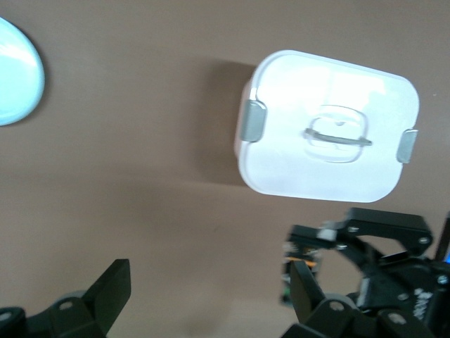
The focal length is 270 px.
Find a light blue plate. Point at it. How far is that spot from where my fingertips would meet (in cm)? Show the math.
Where the fingertips would meet: pixel (210, 275), depth: about 16.4 cm
Light blue plate: pixel (21, 63), depth: about 46.8 cm
Ahead = object depth - fingertip depth = 46.8 - 16.4 = 30.4 cm
Right of the fingertips: about -34.6 cm
Down from the fingertips: about -24.9 cm
Distance = sqrt(ahead^2 + right^2 + down^2) = sqrt(30.4^2 + (-34.6)^2 + (-24.9)^2) = 52.4 cm
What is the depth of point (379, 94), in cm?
47.2
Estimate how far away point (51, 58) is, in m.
0.482
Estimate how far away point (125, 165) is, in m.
0.553
